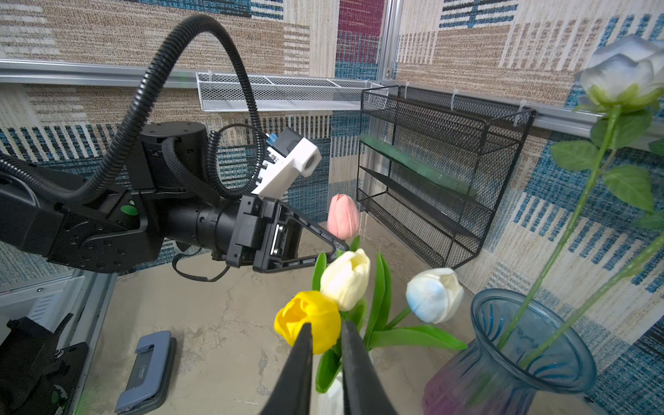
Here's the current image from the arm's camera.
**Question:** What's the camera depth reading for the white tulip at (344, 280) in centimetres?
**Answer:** About 15.2 cm from the camera.

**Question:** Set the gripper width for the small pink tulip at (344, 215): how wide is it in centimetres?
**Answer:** About 3.1 cm.

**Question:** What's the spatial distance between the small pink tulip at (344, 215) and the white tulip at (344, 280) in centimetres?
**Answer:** About 8.8 cm, straight-line.

